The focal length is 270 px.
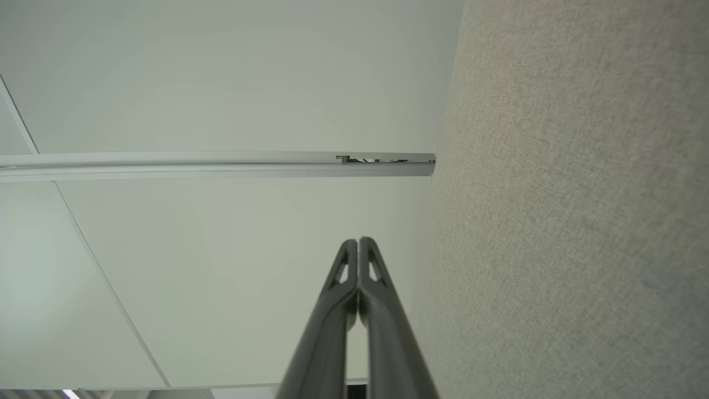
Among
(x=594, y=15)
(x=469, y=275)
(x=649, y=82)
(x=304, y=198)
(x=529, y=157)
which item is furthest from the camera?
(x=304, y=198)

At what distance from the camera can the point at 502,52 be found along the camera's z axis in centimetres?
22.9

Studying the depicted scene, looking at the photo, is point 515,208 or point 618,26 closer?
point 618,26

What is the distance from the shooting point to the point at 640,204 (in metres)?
0.116

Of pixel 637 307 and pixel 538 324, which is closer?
pixel 637 307

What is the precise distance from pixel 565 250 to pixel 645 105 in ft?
0.263

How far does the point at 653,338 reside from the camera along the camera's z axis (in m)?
0.107

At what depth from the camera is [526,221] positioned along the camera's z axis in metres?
0.191

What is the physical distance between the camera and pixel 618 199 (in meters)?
0.126

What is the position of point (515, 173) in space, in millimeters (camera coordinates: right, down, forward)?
(122, -37, 207)

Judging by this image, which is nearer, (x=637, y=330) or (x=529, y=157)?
(x=637, y=330)

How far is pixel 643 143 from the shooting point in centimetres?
11.6

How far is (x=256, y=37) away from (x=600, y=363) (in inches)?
23.84

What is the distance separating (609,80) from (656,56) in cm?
2.3

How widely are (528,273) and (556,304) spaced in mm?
29

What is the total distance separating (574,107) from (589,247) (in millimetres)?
81

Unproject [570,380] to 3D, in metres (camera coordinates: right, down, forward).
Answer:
(0.120, 0.088, 0.147)

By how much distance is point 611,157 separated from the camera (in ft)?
0.429

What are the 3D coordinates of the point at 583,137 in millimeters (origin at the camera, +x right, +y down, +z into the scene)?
(126, -47, 147)

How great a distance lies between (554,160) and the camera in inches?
6.62

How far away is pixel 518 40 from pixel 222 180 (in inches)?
21.98

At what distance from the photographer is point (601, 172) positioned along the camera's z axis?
13.6 centimetres

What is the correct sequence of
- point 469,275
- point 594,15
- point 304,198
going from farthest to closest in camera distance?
point 304,198 → point 469,275 → point 594,15
